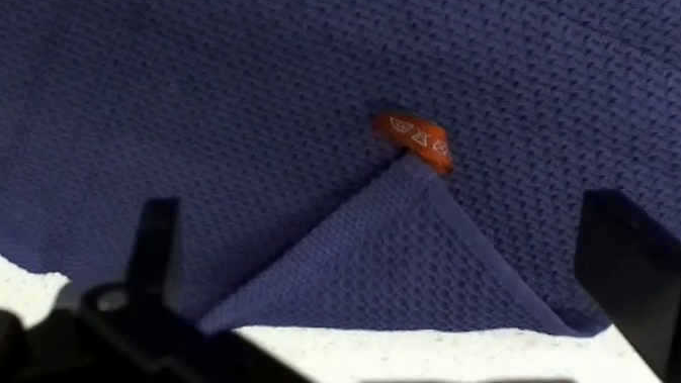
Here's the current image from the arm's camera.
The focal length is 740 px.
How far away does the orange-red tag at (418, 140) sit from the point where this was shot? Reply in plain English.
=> The camera sees the orange-red tag at (418, 140) at a depth of 287 mm.
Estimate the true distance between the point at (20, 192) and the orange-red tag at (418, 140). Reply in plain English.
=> Measured in 3D, the distance from the point at (20, 192) to the orange-red tag at (418, 140) is 185 mm.
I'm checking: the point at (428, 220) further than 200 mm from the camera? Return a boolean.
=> true
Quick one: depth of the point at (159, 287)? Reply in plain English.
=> The estimated depth of the point at (159, 287) from the camera is 116 mm.
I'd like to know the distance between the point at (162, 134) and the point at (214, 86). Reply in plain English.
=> As the crow flies, the point at (162, 134) to the point at (214, 86) is 35 mm.
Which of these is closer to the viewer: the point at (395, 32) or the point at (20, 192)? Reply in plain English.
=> Of the two, the point at (395, 32) and the point at (20, 192), the one nearest the camera is the point at (395, 32).
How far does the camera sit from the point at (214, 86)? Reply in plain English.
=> Seen from the camera, the point at (214, 86) lies at a depth of 288 mm.
